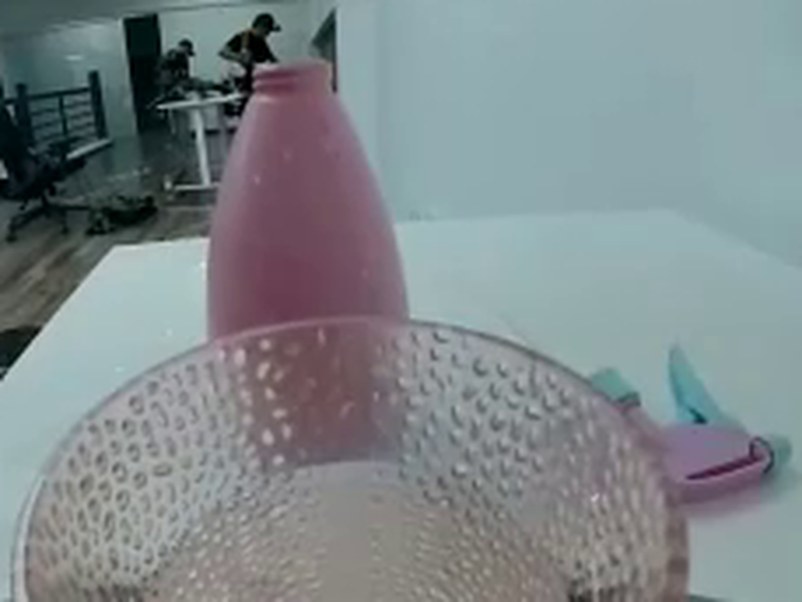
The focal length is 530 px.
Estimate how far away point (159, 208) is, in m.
3.947
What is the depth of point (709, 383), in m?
0.254
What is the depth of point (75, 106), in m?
4.201
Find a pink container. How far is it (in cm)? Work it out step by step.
Location: (302, 225)
Edge pixels: (219, 204), (376, 187)
Size in the image = sqrt((376 - 219)**2 + (204 - 187)**2) = 158 px
Real size ~ 5.5 cm
Distance = focal length * real size / size in the image = 530 * 5.5 / 158 = 18.4 cm
